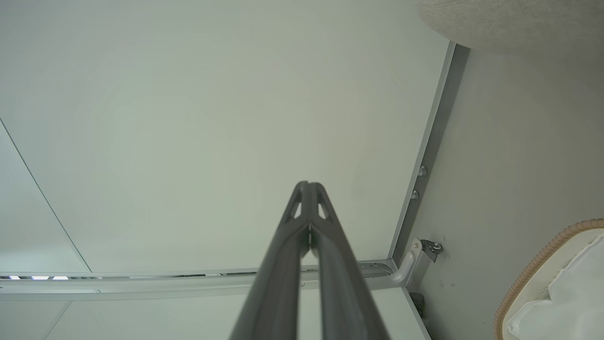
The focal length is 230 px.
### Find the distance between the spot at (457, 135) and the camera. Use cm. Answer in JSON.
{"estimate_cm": 64.7}

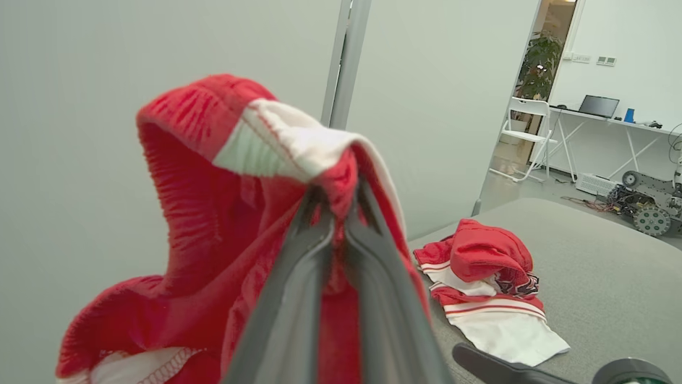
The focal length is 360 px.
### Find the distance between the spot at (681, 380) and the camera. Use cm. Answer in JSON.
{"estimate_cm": 46.5}

